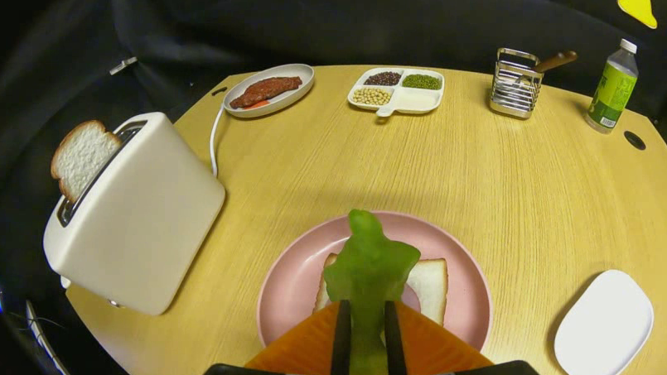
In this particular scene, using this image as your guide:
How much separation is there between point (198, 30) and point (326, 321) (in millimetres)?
884

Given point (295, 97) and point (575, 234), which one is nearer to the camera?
point (575, 234)

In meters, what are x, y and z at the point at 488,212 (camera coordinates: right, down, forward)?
(0.172, 0.031, 0.267)

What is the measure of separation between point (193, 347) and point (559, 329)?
38.8 centimetres

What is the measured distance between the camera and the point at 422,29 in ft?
1.564

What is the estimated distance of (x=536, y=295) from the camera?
0.620 feet

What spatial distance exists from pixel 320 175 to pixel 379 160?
3.23 inches

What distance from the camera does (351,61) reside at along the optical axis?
611 mm

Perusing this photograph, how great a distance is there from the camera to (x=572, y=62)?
0.378 meters

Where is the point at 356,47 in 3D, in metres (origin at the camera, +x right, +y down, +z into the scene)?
(0.043, -0.387, 0.571)

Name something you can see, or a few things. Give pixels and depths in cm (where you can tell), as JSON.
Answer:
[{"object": "leafy greens", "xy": [368, 267]}, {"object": "green bottle", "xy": [613, 88]}, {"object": "white toaster", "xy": [144, 218], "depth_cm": 23.1}, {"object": "white tray", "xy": [604, 329]}, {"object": "pink plate", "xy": [289, 284], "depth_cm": 25.1}, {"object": "round wooden table", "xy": [496, 180], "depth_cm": 29.1}]

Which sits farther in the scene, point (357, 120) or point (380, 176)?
point (357, 120)

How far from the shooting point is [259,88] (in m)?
0.545

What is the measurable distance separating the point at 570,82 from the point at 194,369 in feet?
3.053

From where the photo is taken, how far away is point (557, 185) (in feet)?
0.858

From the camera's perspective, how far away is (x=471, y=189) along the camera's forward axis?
293 millimetres

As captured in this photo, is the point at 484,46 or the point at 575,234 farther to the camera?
the point at 484,46

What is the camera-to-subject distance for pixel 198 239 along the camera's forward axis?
309 mm
